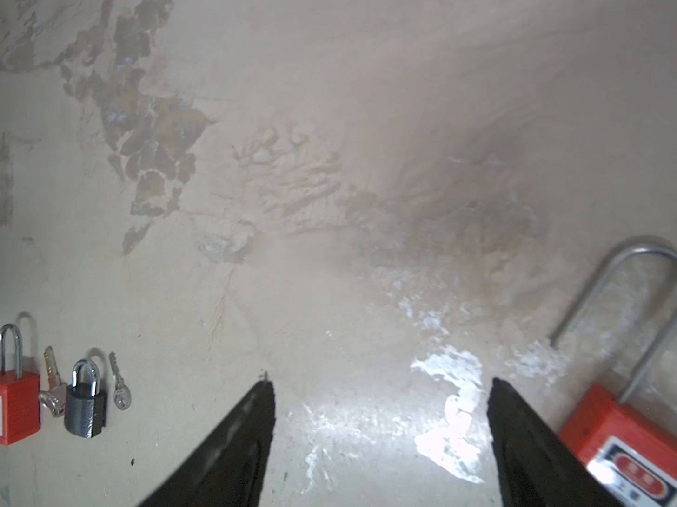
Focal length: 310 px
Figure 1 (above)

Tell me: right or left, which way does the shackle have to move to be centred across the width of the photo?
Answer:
Left
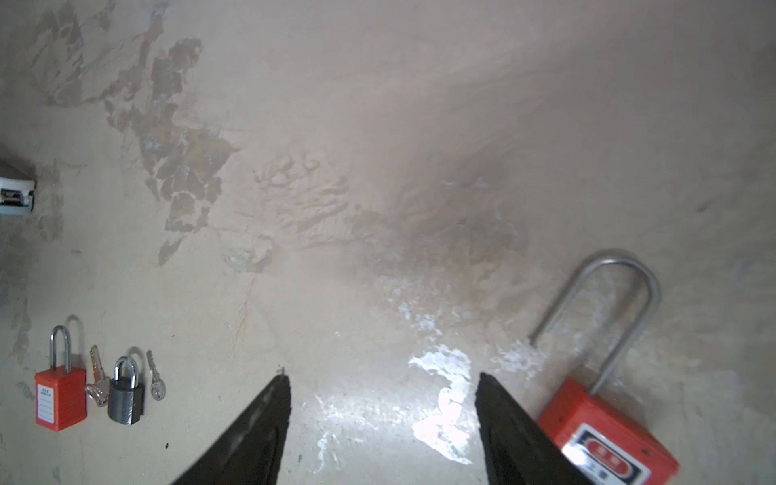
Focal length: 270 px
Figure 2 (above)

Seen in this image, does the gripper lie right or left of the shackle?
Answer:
Left
